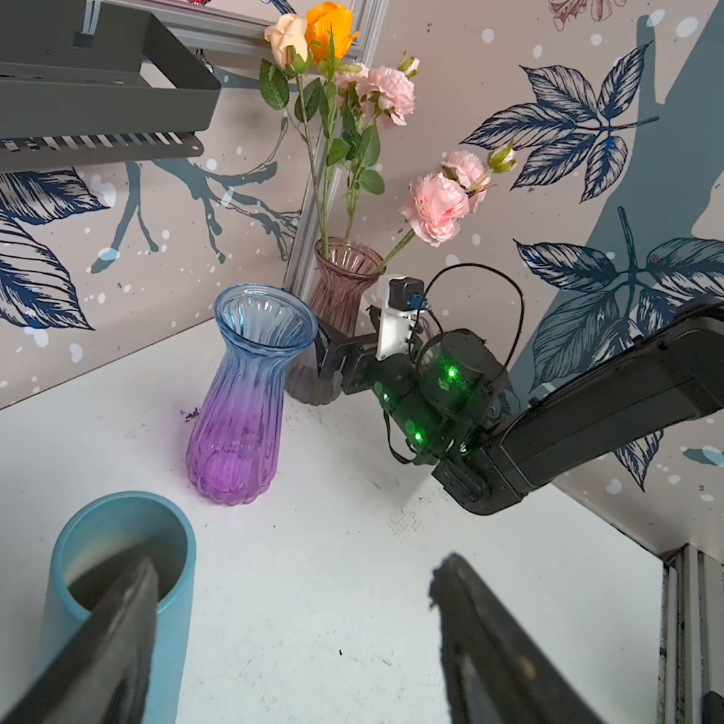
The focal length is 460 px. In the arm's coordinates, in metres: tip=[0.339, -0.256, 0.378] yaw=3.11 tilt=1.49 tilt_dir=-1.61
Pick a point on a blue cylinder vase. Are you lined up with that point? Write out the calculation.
Blue cylinder vase: at (128, 525)
Spot straight below the gripper: below the image
Error right in the image ≈ -0.063 m
Error up in the image ≈ 0.115 m
Image right, in the arm's axes = (cos(yaw), sin(yaw)) = (cos(3.11), sin(3.11)) = (-1.000, 0.032)
Image up, in the arm's axes = (-sin(yaw), cos(yaw)) = (-0.032, -1.000)
Move = error right × image right + error up × image up = -0.063 × (-1.000, 0.032) + 0.115 × (-0.032, -1.000) = (0.059, -0.117) m
Target = tip + move = (0.339, -0.256) + (0.059, -0.117) = (0.398, -0.373) m
Length of the move = √(0.059² + (-0.117)²) = 0.131 m
Lined up (within 0.02 m)? 0.131 ≥ 0.02, so no
